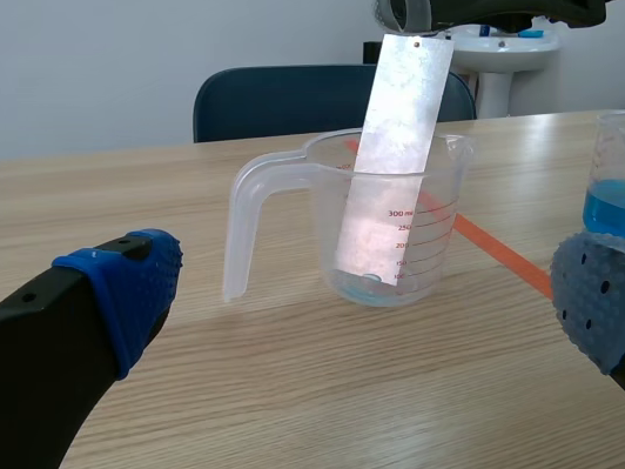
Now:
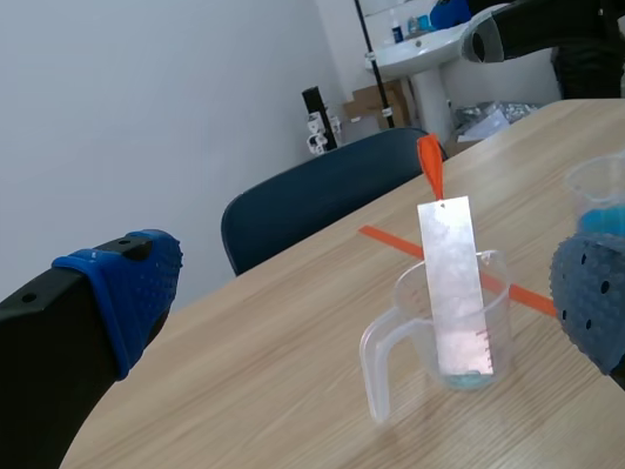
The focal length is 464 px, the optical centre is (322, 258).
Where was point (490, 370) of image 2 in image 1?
[394, 282]
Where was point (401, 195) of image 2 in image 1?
hidden
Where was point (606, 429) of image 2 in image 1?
[517, 405]
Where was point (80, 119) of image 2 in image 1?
out of view
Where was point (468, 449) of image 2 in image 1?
[317, 365]
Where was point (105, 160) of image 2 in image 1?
[130, 15]
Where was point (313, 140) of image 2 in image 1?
hidden
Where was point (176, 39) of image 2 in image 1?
out of view
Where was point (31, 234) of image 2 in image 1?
[22, 57]
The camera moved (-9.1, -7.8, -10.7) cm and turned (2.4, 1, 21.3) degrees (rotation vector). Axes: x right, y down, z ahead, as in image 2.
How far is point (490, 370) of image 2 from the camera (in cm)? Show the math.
In image 1: (394, 282)
Lens distortion: small
Without the rotation = (394, 282) rotated by (-2.4, -1, -21.3) degrees = (393, 275)
Disparity in x = 393 − 490 = -97 px
Pixels from centre = 393 − 322 = 71 px
Depth = (focal length × move right − pixels from centre × move ahead) ÷ disparity = (464 × (-9.1) − 71 × (-10.7)) ÷ (-97) = (-4222.4 − (-759.7)) ÷ (-97) = -3462.7 ÷ (-97) = 35.7 cm
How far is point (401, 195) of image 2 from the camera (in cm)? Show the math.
In image 1: hidden, so can't triangulate
Estimated depth ≈ 76.6 cm
